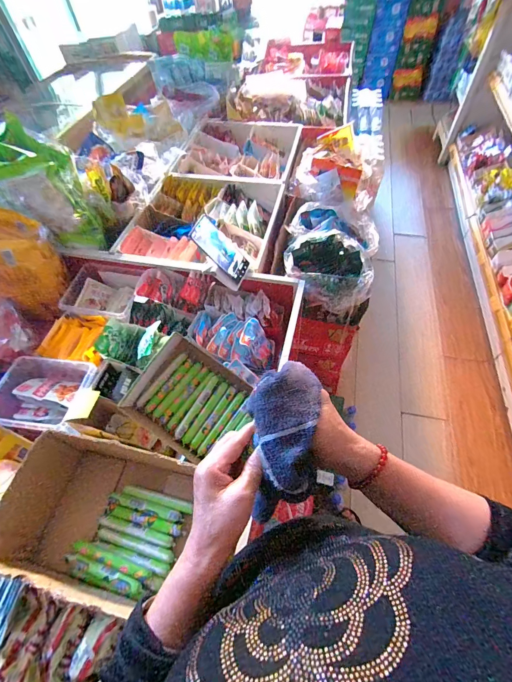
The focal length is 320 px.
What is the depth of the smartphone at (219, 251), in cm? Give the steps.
Opposite edges: (196, 221), (242, 280)
Real span parallel to the image plane ≈ 17.5 cm
Span in the image = sqrt((242 - 196)^2 + (280 - 221)^2) = 75 px
Depth = focal length * real span / span in the image = 320 * 17.5 / 75 = 74.7 cm
